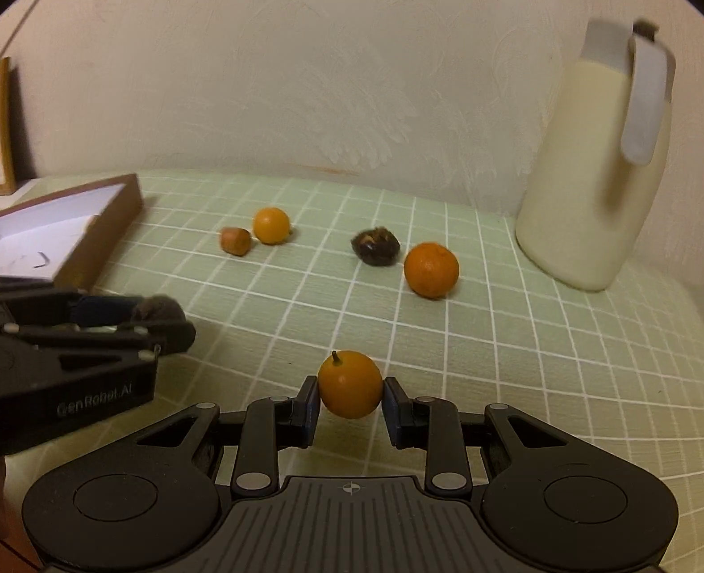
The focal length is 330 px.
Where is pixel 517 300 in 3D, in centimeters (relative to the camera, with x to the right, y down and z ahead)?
(14.3, 1.0, 26.3)

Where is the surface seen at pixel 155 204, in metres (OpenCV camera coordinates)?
(-0.242, -0.105, 0.353)

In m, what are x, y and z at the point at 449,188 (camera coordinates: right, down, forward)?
(0.123, -0.125, 0.399)

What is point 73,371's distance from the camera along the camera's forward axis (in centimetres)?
7.9

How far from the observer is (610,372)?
207 millimetres

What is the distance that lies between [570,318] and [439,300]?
0.13 m

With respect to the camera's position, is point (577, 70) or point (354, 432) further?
point (577, 70)

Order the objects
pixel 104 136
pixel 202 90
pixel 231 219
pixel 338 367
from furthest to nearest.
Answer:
pixel 104 136 → pixel 202 90 → pixel 231 219 → pixel 338 367

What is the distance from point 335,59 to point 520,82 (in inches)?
8.37

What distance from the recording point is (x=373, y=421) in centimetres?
17.8

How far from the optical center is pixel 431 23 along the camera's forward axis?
0.27 meters

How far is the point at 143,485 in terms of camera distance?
0.05m

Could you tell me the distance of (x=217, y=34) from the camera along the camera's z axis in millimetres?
313

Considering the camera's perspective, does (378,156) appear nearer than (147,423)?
No

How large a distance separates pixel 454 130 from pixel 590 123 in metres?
0.17

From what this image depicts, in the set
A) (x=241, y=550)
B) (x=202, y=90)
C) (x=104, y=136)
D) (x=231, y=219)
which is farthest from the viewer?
(x=104, y=136)

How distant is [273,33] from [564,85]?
1.067 ft

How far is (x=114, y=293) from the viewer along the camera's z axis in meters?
0.24

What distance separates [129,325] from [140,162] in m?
0.47

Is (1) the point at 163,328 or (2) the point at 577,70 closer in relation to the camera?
(1) the point at 163,328

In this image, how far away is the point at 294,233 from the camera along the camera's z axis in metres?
0.31

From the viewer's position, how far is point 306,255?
0.29 metres

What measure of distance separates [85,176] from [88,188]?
0.638 ft
